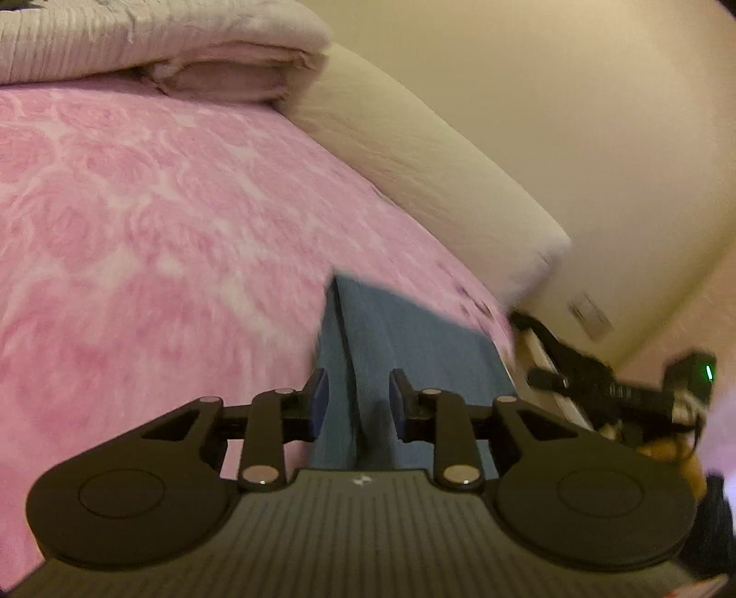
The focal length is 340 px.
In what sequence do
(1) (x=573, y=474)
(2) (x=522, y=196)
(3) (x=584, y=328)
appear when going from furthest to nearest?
(3) (x=584, y=328), (2) (x=522, y=196), (1) (x=573, y=474)

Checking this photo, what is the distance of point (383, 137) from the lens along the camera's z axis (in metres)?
0.77

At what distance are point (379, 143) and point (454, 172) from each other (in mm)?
194

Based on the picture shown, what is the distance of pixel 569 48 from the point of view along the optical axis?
27.48 inches

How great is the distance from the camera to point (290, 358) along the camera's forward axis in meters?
0.28

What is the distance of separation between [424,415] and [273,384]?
0.18 meters

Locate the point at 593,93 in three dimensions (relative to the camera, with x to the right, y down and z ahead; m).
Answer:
(0.700, -0.617, 0.743)

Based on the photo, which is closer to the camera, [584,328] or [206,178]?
[206,178]

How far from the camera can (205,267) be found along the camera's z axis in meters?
0.29

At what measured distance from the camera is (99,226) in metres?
0.23

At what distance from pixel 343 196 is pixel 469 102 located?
543 mm

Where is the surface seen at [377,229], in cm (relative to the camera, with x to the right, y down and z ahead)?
(2.4, -12.2, 64.1)

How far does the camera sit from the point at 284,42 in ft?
2.04

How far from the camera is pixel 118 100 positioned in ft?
1.22

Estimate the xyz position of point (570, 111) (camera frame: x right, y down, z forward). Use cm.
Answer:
(62.4, -55.6, 79.5)

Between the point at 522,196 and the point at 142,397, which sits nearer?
the point at 142,397

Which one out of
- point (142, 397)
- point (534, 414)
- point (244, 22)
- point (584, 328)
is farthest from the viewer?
point (584, 328)

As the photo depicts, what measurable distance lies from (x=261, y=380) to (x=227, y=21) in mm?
640

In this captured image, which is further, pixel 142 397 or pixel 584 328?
pixel 584 328

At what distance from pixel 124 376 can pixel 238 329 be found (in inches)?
4.27

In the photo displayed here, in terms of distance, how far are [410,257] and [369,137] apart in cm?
33.8

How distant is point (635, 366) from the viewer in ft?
2.40

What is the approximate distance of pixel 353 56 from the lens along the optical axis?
0.78 metres
